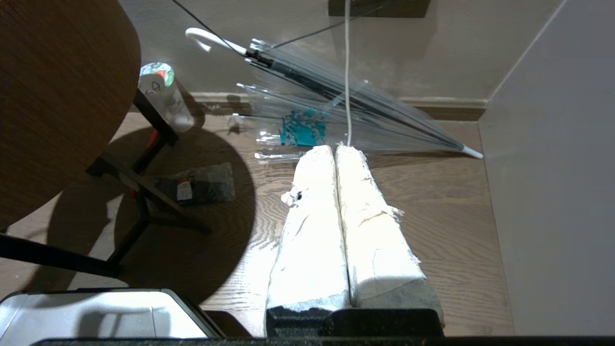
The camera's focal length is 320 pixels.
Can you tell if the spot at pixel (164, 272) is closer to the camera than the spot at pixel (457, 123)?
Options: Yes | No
Yes
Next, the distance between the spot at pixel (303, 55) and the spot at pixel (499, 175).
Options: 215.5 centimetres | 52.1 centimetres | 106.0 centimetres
52.1 centimetres
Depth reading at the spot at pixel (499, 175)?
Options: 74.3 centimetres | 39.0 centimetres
74.3 centimetres
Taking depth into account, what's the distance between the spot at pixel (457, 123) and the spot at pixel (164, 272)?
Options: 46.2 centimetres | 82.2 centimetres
82.2 centimetres
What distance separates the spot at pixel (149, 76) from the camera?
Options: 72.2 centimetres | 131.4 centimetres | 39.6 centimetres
72.2 centimetres
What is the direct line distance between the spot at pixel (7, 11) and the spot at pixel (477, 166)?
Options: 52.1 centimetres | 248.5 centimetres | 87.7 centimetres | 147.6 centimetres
87.7 centimetres
